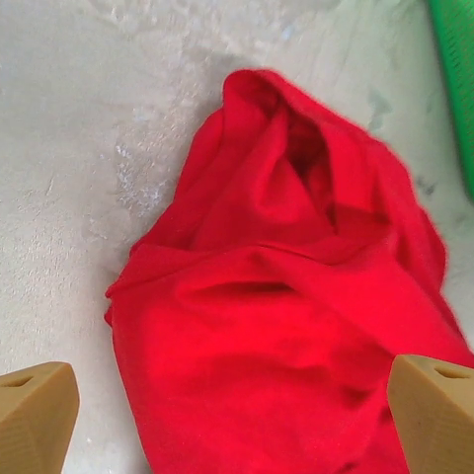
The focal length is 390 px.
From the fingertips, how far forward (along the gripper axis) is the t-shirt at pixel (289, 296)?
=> 8.1 cm or so.
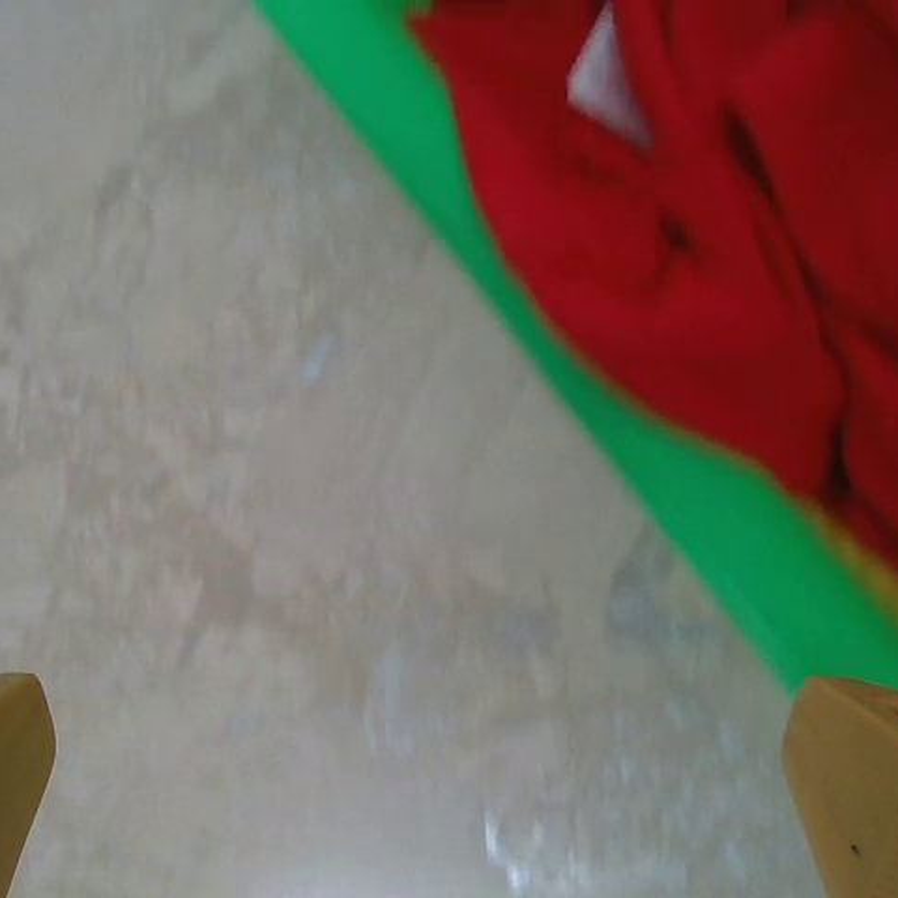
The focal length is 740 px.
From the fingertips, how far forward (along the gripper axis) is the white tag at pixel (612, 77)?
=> 8.5 cm or so.
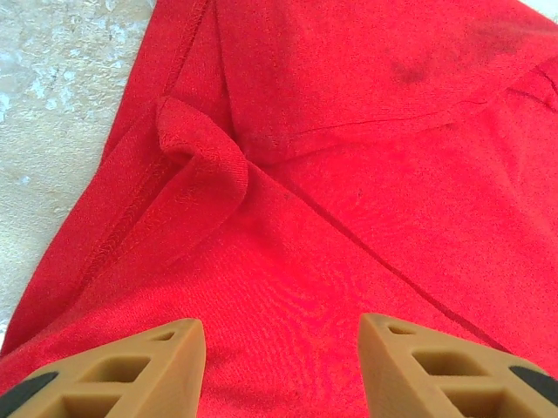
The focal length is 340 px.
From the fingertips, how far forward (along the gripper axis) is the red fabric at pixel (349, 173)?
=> 8.4 cm or so.
